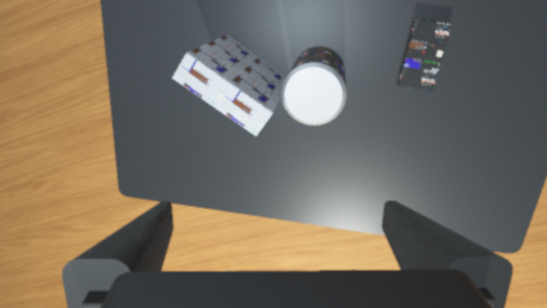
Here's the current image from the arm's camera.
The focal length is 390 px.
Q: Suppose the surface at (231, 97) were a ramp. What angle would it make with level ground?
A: about 0 degrees
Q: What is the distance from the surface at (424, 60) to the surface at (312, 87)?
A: about 168 millimeters
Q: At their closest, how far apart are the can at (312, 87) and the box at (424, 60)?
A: about 67 millimeters
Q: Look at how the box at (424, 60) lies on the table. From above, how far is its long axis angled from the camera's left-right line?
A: about 82 degrees
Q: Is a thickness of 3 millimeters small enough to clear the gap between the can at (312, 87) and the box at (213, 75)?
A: yes
